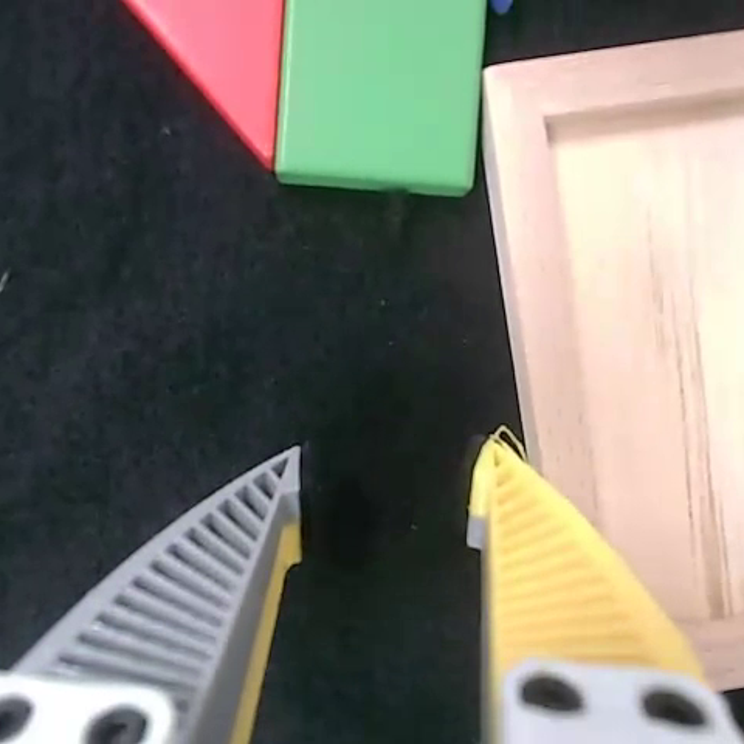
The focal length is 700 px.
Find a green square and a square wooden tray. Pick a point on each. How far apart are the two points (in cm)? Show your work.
Green square: pixel (380, 73), depth ≈ 12.1 cm
Square wooden tray: pixel (676, 179), depth ≈ 13.2 cm
Gap in the image plane ≈ 5.8 cm
Depth gap = 13.2 - 12.1 = 1.1 cm
Distance = √(gap in the image plane² + depth gap²) = √(5.8² + 1.1²) = 5.9 cm
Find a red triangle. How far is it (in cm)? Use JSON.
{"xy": [225, 42], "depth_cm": 12.1}
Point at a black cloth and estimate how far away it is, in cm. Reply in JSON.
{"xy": [113, 316], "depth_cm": 12.9}
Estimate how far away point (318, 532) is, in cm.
13.3
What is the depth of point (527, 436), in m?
0.131
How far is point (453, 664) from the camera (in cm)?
13.5
